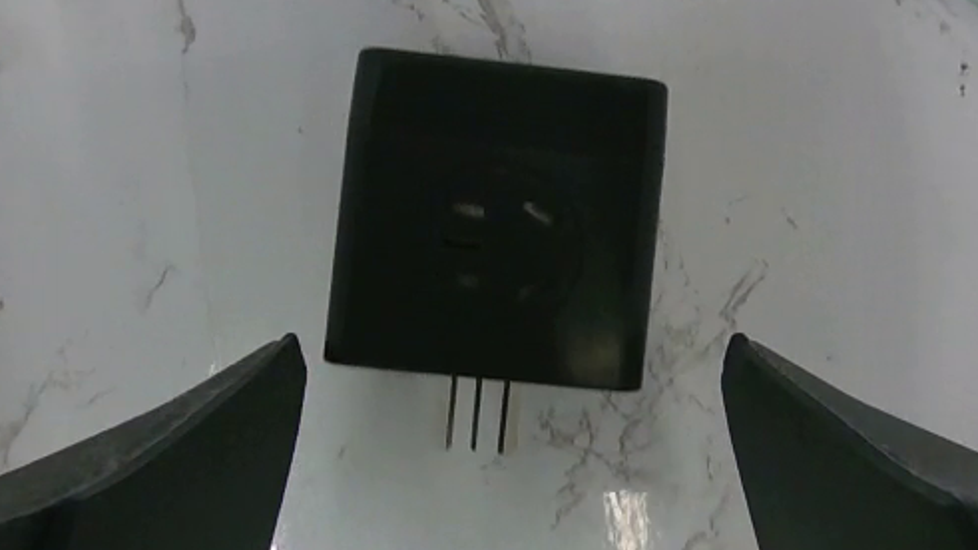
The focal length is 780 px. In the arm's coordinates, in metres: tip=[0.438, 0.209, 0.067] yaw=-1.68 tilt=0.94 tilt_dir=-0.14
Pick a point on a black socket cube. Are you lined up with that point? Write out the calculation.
Black socket cube: pixel (492, 220)
Where the gripper would land if lowered vertically: (510, 363)
Offset right in the picture ~ -0.003 m
Offset up in the picture ~ 0.027 m
Picture right, in the arm's axes = (cos(yaw), sin(yaw)) = (cos(-1.68), sin(-1.68)) = (-0.109, -0.994)
Picture up, in the arm's axes = (-sin(yaw), cos(yaw)) = (0.994, -0.109)
Move = offset right * picture right + offset up * picture up = -0.003 * (-0.109, -0.994) + 0.027 * (0.994, -0.109) = (0.027, 0.000) m
Goal = tip + move = (0.438, 0.209) + (0.027, 0.000) = (0.465, 0.209) m
Length of the move = sqrt(0.027**2 + 0.000**2) = 0.027 m
Lined up (within 0.02 m)? 0.027 >= 0.02, so no
